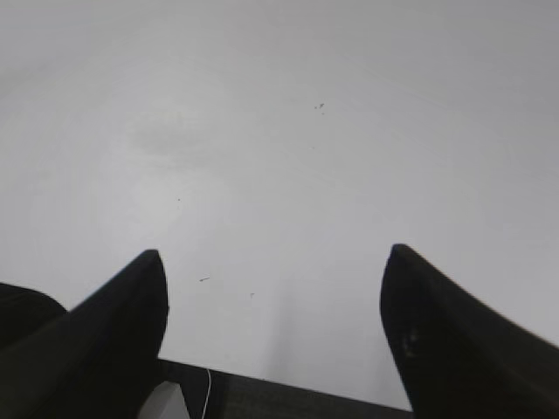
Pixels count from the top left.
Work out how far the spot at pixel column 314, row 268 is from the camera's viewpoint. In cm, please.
28.0 cm from the camera.

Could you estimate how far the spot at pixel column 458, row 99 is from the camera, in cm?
The depth is 30.3 cm.

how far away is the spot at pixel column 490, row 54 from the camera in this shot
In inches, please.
12.2 in, roughly.

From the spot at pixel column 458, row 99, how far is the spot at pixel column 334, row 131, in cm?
Close to 9.1 cm.

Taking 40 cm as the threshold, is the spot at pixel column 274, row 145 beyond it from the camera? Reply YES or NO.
NO

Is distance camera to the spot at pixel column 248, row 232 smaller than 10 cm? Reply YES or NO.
NO

